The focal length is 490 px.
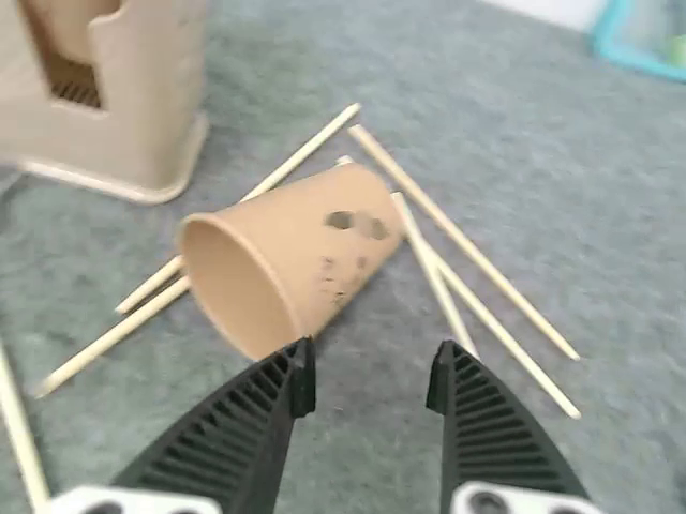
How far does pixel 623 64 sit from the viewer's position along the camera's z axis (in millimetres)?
413

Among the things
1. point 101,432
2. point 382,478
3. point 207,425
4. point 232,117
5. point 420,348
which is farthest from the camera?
point 232,117

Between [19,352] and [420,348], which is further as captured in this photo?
[420,348]

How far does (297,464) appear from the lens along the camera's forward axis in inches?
8.25

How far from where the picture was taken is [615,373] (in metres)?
0.275

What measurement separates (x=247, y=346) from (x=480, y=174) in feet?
0.605

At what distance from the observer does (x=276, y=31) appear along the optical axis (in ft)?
1.019

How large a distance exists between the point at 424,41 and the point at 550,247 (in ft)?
0.556

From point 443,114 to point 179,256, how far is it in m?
0.195

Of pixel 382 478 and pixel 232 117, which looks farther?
pixel 232 117

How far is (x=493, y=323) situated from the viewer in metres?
0.268

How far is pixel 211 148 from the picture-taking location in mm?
264

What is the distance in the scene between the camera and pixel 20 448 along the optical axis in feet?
0.601

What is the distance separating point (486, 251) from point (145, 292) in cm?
18.7

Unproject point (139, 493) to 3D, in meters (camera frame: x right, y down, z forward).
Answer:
(-0.030, 0.037, 0.074)

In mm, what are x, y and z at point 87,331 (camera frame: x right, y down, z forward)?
(-108, 34, 210)

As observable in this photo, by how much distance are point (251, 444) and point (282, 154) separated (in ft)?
0.682

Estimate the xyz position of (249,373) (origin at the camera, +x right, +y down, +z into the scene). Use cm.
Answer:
(-2.0, 2.7, 10.8)

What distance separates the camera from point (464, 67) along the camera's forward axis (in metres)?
0.348

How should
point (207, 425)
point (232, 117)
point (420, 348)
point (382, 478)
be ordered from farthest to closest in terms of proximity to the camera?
point (232, 117) → point (420, 348) → point (382, 478) → point (207, 425)

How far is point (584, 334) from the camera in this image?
28.1 cm

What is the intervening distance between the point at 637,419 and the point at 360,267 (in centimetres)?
18.4

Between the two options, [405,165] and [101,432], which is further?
[405,165]
